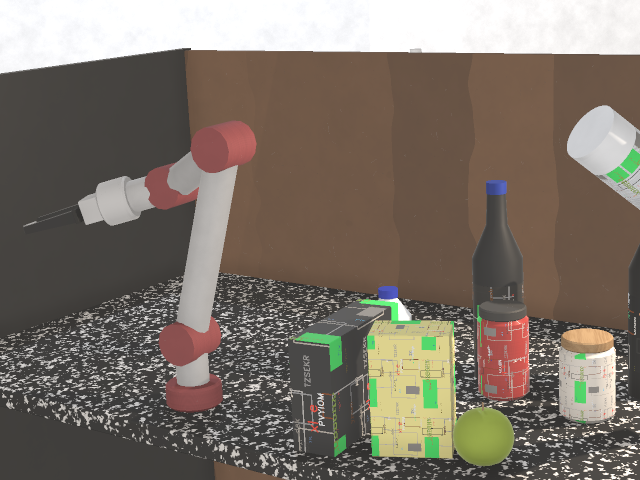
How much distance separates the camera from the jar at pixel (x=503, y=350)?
1.8m
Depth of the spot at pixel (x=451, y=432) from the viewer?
1.7m
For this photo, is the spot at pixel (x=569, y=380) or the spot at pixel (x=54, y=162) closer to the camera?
The spot at pixel (x=569, y=380)
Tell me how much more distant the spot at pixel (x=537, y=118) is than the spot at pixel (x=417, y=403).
0.5m
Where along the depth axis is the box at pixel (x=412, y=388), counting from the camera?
1.6m
